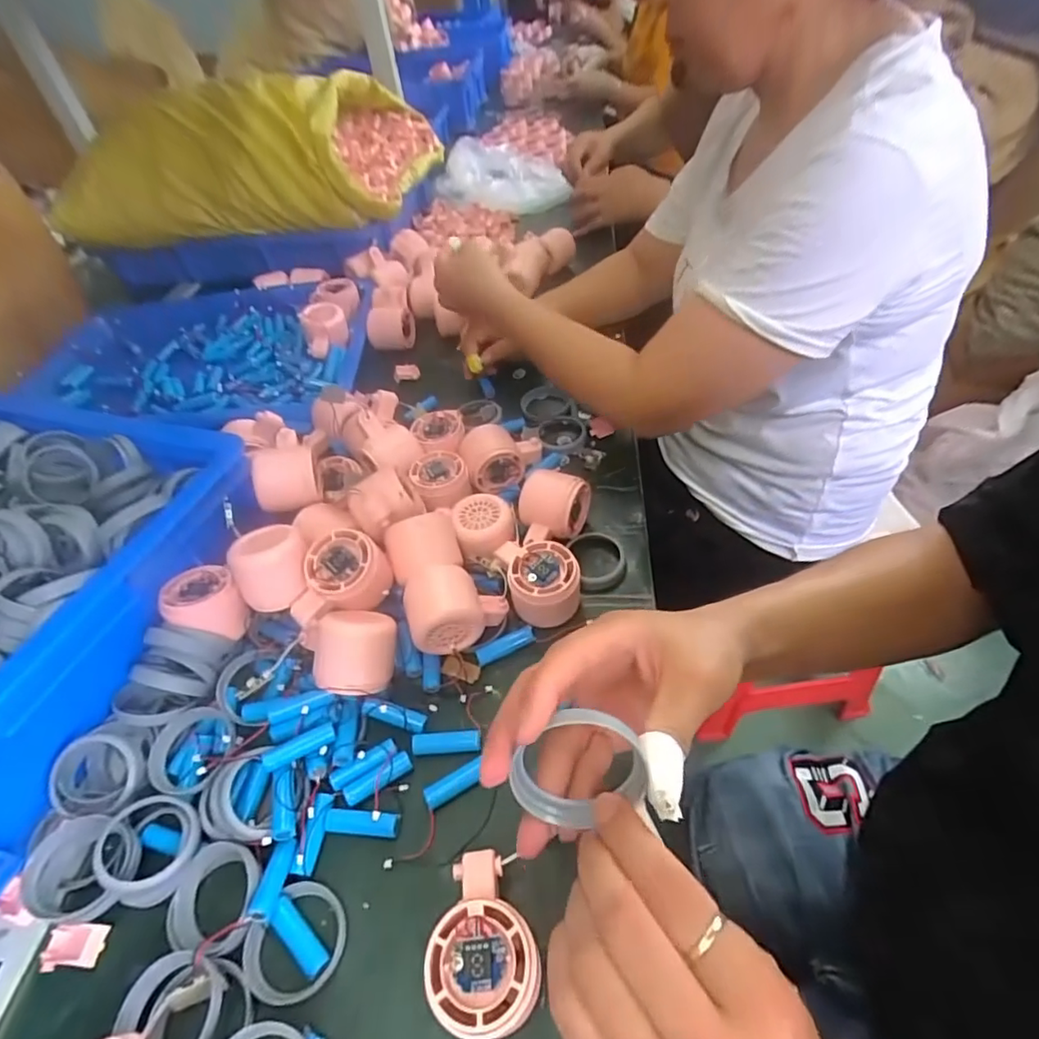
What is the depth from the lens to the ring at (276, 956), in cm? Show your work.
Edge pixels: (295, 881), (295, 1005)
Physical size across the view ≈ 7.5 cm
Size in pixels = 1005 − 881 = 124 px
Focal length ≈ 570 px
Distance from the camera = focal length × physical size / size in pixels = 570 × 7.5 / 124 = 34.5 cm
